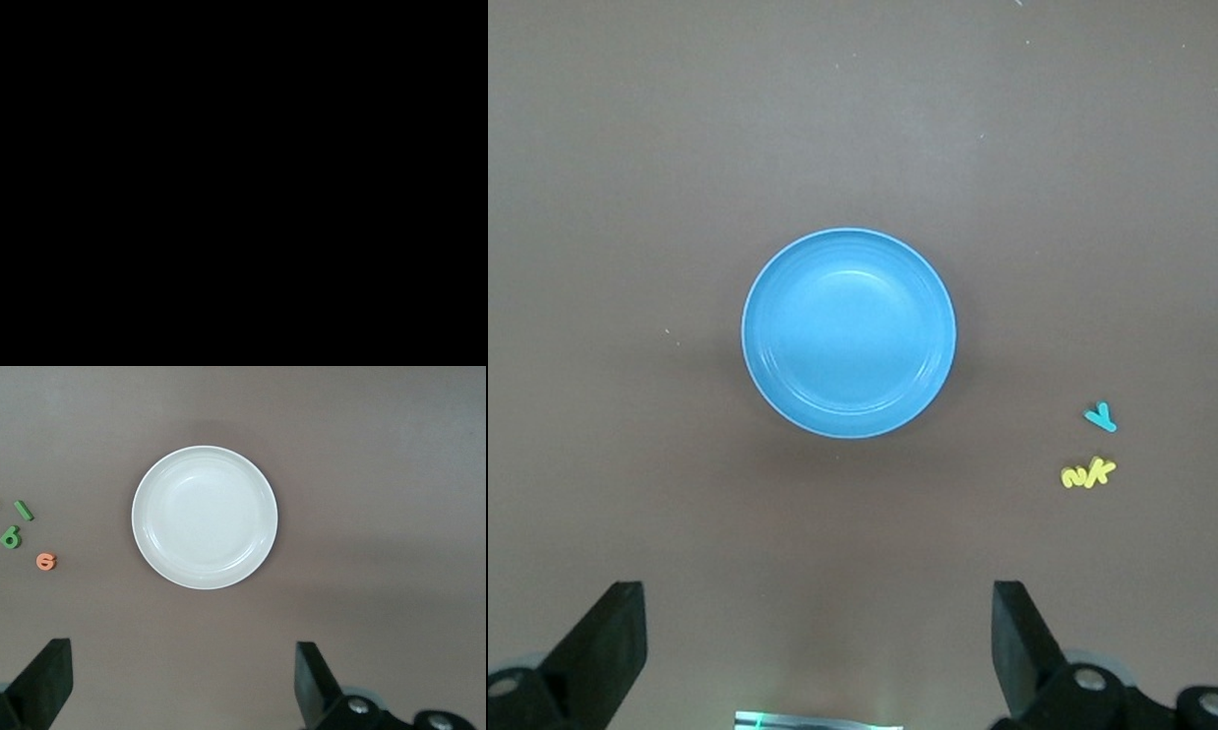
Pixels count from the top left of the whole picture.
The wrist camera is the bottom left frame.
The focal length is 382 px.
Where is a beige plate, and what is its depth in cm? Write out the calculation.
Location: (204, 517)
Endpoints: (131, 517), (277, 517)
Apparent size = 277 − 131 = 146 px
Real size ≈ 19.9 cm
Distance from the camera = focal length × real size ÷ apparent size = 382 × 19.9 ÷ 146 = 52.1 cm
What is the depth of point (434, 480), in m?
0.518
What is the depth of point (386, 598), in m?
0.542
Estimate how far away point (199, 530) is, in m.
0.540
